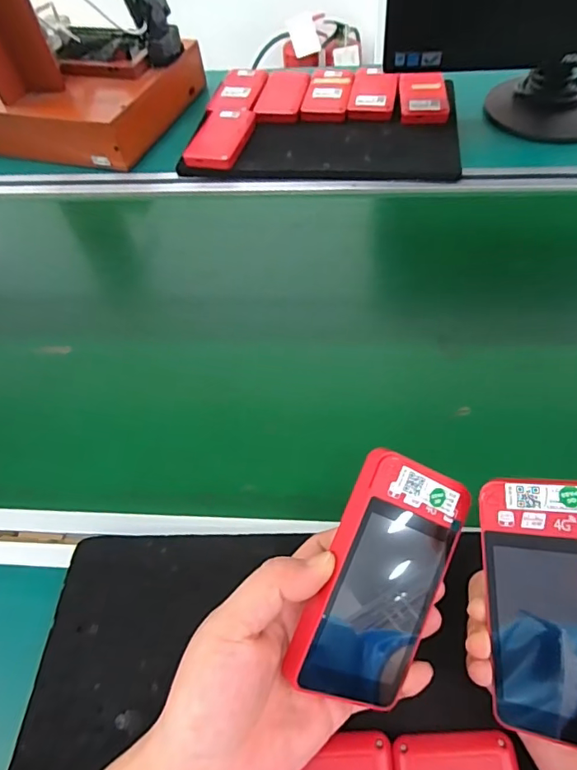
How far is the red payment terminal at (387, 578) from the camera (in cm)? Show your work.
Edge pixels: (422, 464), (335, 696)
Real size ≈ 12.4 cm
Size in pixels = √((422 − 335)² + (696 − 464)²) = 248 px
Focal length ≈ 480 px
Distance = focal length × real size / size in pixels = 480 × 12.4 / 248 = 24.0 cm
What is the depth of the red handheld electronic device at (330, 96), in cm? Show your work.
Edge pixels: (301, 118), (352, 72)
Real size ≈ 9.7 cm
Size in pixels = √((352 − 301)² + (118 − 72)²) = 69 px
Distance = focal length × real size / size in pixels = 480 × 9.7 / 69 = 67.5 cm
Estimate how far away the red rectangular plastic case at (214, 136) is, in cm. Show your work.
Edge pixels: (241, 109), (204, 170)
Real size ≈ 9.4 cm
Size in pixels = √((241 − 204)² + (170 − 109)²) = 71 px
Distance = focal length × real size / size in pixels = 480 × 9.4 / 71 = 63.5 cm
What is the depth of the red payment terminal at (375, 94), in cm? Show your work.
Edge pixels: (373, 69), (373, 120)
Real size ≈ 7.3 cm
Size in pixels = 120 − 69 = 51 px
Distance = focal length × real size / size in pixels = 480 × 7.3 / 51 = 68.7 cm
